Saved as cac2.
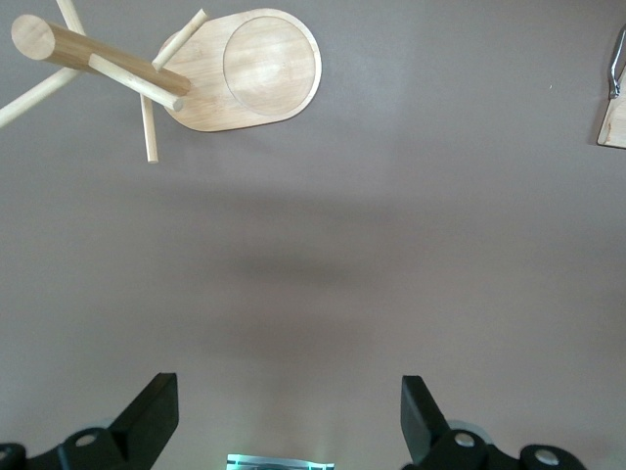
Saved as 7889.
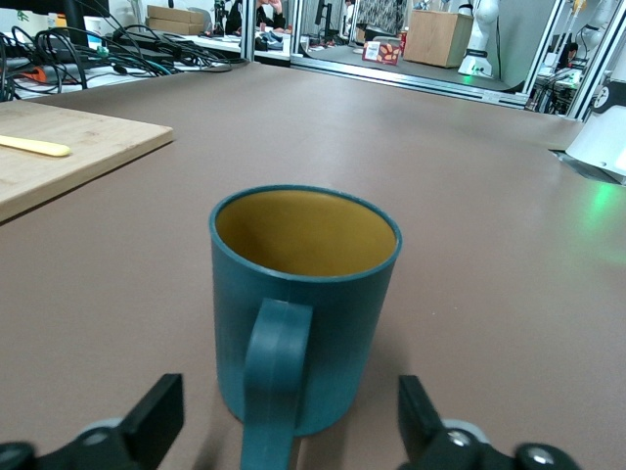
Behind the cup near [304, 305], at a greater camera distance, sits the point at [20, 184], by 7.5 in.
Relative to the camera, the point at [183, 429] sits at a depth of 6.7 in.
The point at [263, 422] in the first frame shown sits 26.1 in from the camera.
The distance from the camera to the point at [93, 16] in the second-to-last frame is 18.7 in.
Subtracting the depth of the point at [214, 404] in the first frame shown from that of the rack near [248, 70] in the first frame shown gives -6.3 in.
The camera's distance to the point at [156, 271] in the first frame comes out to 22.7 in.
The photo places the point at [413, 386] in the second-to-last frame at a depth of 5.4 in.
